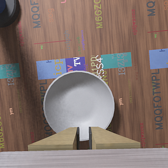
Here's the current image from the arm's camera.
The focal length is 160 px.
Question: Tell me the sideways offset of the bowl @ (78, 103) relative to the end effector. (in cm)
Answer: The left/right displacement of the bowl relative to the tool tip is 1.1 cm left.

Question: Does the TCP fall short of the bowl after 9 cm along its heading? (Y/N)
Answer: Y.

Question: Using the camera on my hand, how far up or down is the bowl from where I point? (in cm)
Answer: According to the wrist camera, the bowl sits relative to the claw's center line at 0.5 cm up.

